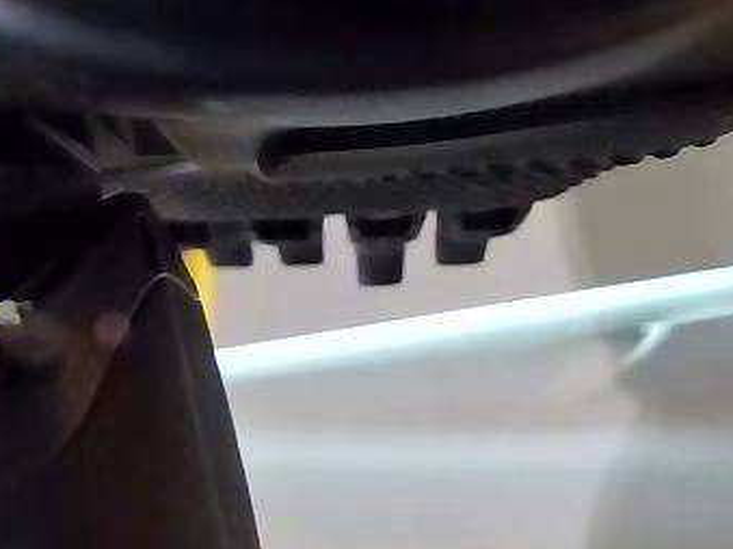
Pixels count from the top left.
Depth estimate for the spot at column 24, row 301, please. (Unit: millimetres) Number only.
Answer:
53
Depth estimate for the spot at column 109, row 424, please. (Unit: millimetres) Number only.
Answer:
58
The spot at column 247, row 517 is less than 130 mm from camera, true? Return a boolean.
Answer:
True
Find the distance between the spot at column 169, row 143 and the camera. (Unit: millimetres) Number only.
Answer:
74
